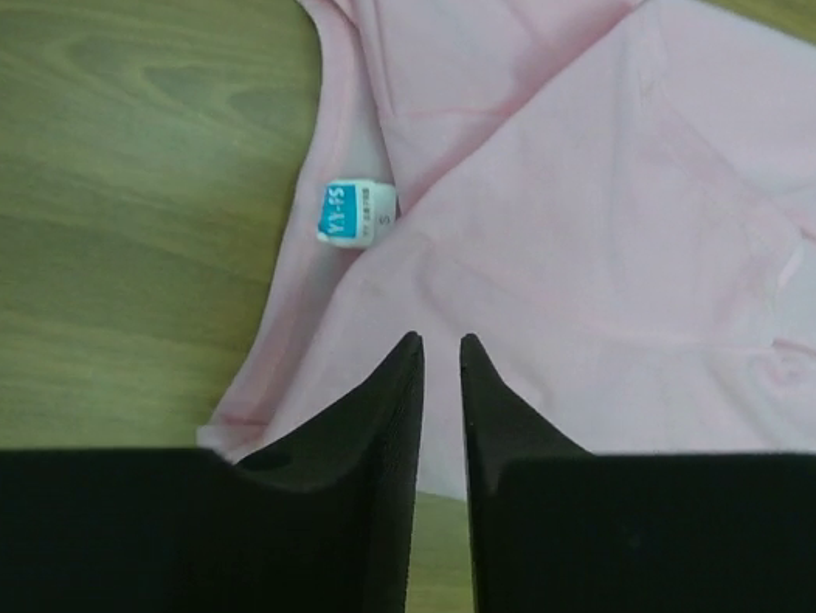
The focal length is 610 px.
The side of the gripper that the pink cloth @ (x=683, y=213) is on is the right.
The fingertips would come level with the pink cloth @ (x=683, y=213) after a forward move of 12 centimetres.
